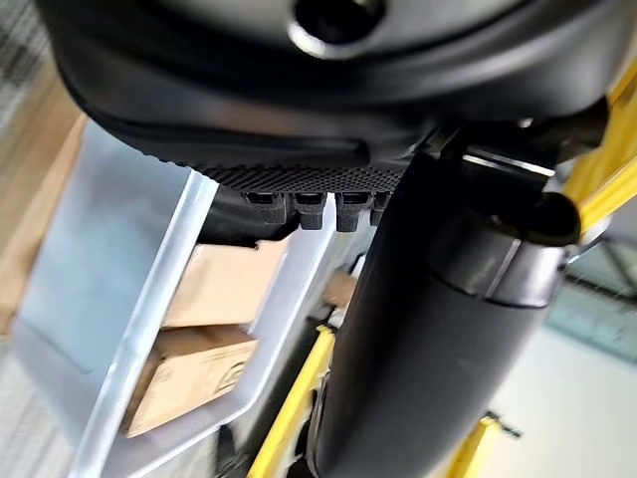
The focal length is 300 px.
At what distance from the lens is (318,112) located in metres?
0.048

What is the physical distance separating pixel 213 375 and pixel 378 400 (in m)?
0.593

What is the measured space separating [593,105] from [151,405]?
575 millimetres

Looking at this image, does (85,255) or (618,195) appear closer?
(85,255)

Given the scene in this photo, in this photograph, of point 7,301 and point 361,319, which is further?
point 7,301

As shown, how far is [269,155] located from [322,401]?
6.1 cm

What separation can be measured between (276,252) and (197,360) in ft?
0.796

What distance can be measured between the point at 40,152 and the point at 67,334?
304 millimetres

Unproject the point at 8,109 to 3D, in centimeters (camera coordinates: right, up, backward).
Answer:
(-57.1, 25.0, -51.6)

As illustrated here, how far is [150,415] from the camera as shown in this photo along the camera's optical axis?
0.462m

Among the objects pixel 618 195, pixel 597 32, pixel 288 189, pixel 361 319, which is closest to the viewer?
pixel 597 32

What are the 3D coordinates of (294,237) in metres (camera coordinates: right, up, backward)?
(-0.089, 0.030, -0.685)

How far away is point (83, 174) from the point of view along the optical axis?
45.9 centimetres

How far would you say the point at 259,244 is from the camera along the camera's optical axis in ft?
1.847

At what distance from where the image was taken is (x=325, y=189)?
0.341 feet

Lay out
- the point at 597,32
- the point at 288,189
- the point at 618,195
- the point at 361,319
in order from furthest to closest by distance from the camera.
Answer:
the point at 618,195 → the point at 288,189 → the point at 361,319 → the point at 597,32

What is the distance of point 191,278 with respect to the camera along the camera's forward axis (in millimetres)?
475

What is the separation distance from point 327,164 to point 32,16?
2.543 ft

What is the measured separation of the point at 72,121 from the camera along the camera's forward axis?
1.585ft

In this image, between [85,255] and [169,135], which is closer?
[169,135]

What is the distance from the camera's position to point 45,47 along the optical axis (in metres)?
0.528

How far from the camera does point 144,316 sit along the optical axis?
1.146ft

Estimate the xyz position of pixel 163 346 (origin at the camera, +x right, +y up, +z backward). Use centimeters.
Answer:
(-25.6, -14.4, -45.6)
